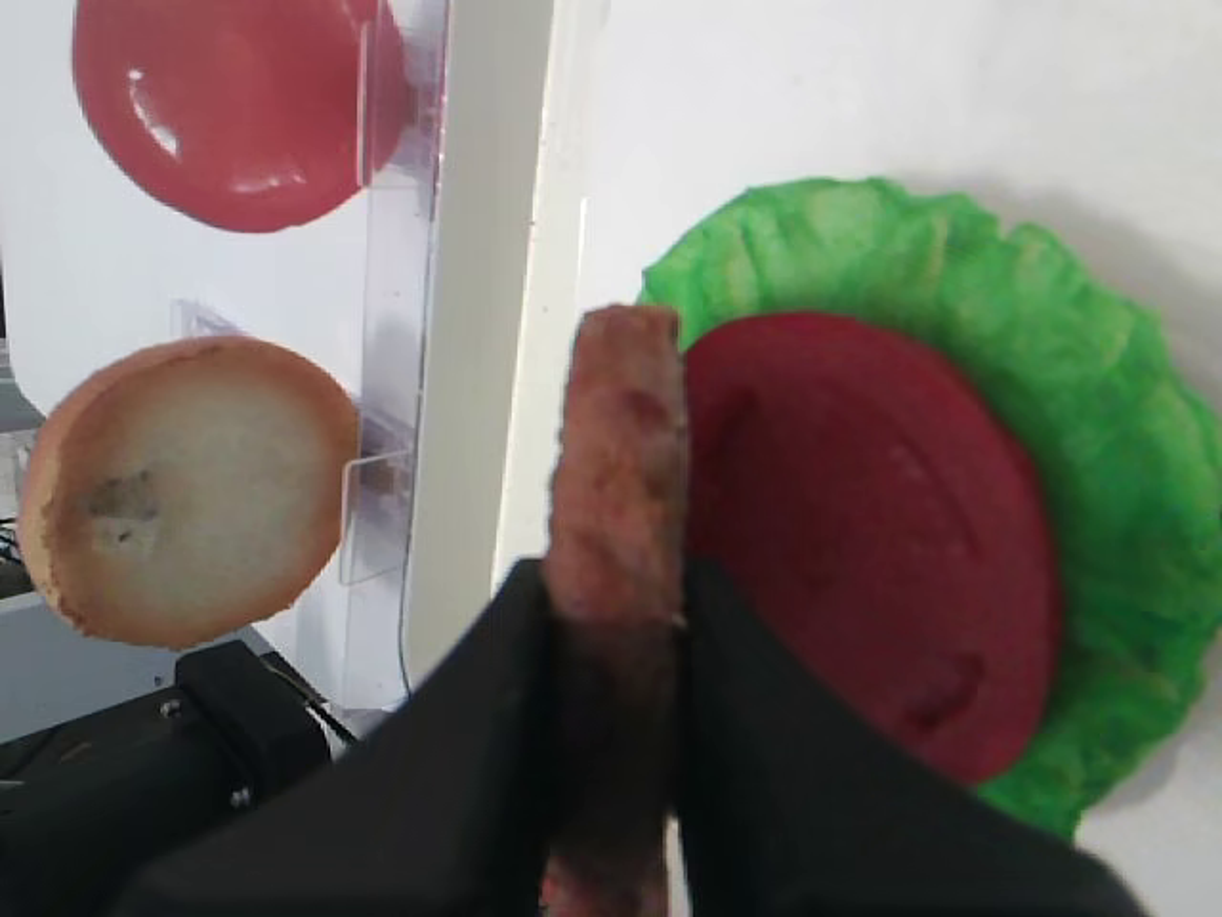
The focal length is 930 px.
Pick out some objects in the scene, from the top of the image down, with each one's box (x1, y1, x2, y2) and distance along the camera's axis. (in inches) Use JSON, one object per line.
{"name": "red tomato slice", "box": [73, 0, 411, 233], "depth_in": 9.1}
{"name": "clear plastic holder", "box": [174, 0, 449, 709], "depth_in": 13.8}
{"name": "green lettuce leaf", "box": [642, 180, 1222, 835], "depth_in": 5.1}
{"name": "dark red round slice", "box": [685, 313, 1060, 783], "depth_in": 5.8}
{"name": "toy bread bun", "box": [19, 336, 357, 648], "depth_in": 10.7}

